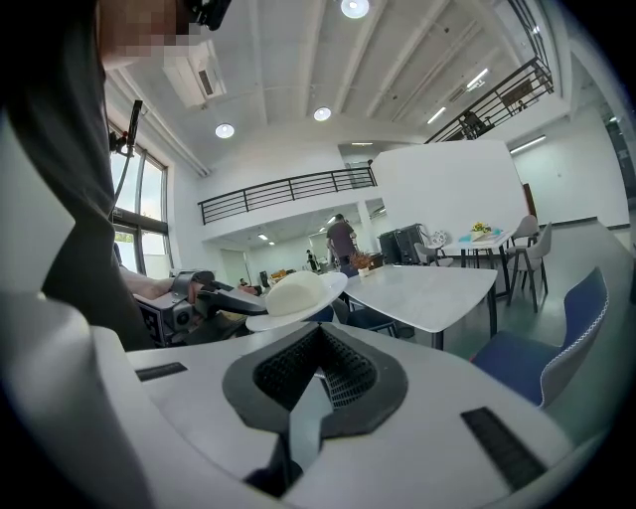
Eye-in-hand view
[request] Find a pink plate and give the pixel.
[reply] No pink plate in this image.
